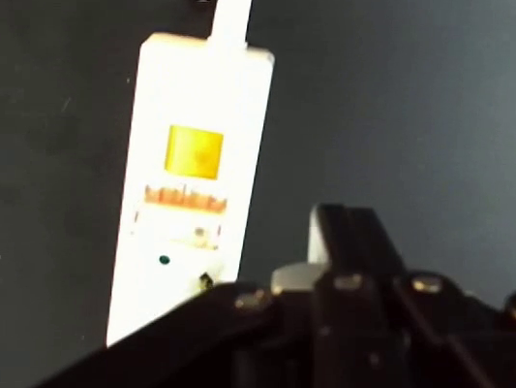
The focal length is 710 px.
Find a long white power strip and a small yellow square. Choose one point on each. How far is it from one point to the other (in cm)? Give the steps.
Long white power strip: pixel (204, 77), depth ≈ 26.6 cm
Small yellow square: pixel (192, 156), depth ≈ 27.4 cm
Gap in the image plane ≈ 3.0 cm
Depth gap = 27.4 - 26.6 = 0.8 cm
Total distance = √(gap in the image plane² + depth gap²) = √(3.0² + 0.8²) = 3.1 cm
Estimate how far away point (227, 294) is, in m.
0.120
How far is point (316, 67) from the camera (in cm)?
29.7
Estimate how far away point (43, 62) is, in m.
0.306
